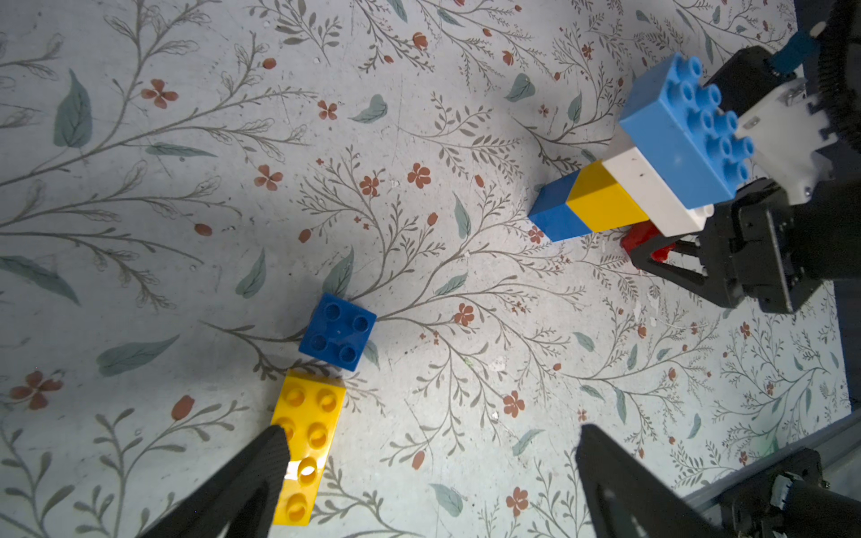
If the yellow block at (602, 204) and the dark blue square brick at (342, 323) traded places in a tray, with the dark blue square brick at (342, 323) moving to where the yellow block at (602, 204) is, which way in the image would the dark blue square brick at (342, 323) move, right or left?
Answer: right
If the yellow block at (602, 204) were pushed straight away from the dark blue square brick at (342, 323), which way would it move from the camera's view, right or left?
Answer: right
